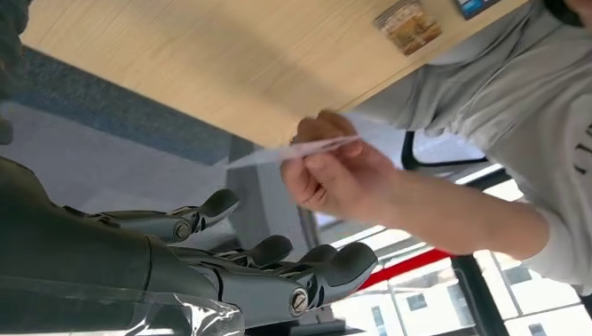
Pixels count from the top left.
In three-dimensional space, how far apart are the spot at (558, 156) and the spot at (455, 270)? Roughly is fine. They're about 3.3 metres apart.
Could you check which is nearer to the camera, the spot at (302, 4) or the spot at (455, 270)? The spot at (302, 4) is nearer.
What's the depth of the spot at (558, 156) in this frame? Roughly is fine. 0.7 metres from the camera.
Which sits in front relative to the camera, the spot at (443, 327) or the spot at (257, 231)? The spot at (257, 231) is closest.
What's the distance to the spot at (459, 275) from the camera position? Roughly is fine. Its depth is about 3.6 metres.
distance camera the spot at (115, 180)
Roughly is fine. 2.2 metres from the camera.
How much is the distance from the spot at (302, 4) to the spot at (443, 327)? Roughly is fine. About 3.9 metres.
